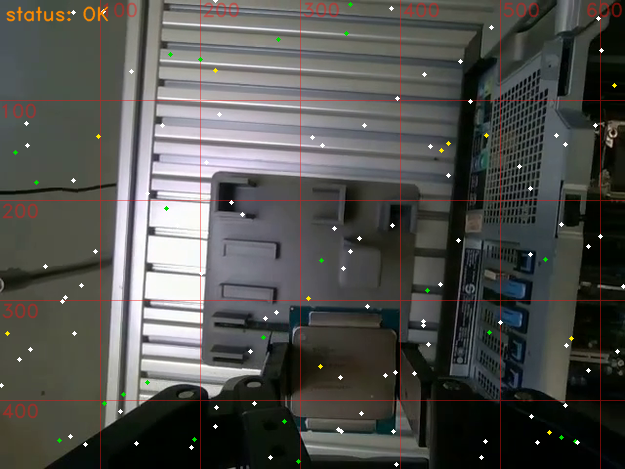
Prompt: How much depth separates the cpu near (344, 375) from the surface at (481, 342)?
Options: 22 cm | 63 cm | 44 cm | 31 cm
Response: 22 cm

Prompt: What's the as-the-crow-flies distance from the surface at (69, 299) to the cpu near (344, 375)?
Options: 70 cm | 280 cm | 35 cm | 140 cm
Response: 140 cm

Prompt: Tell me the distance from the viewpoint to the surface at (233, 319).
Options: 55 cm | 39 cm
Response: 39 cm

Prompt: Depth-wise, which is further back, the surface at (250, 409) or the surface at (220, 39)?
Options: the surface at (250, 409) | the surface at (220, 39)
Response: the surface at (220, 39)

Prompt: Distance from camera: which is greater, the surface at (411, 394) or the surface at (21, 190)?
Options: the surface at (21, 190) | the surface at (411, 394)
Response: the surface at (21, 190)

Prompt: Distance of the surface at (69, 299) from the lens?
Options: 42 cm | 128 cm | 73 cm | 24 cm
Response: 128 cm

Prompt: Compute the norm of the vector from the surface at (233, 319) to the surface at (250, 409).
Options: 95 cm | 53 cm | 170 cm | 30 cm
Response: 30 cm

